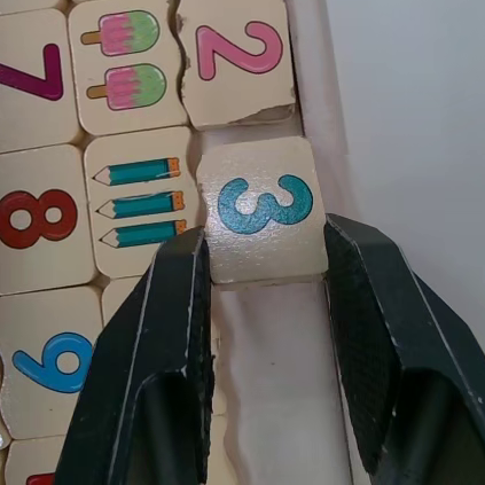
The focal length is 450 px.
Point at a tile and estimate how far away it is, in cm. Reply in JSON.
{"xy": [234, 29], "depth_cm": 11.5}
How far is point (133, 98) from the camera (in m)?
0.115
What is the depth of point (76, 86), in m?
0.115
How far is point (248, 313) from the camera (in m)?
0.114
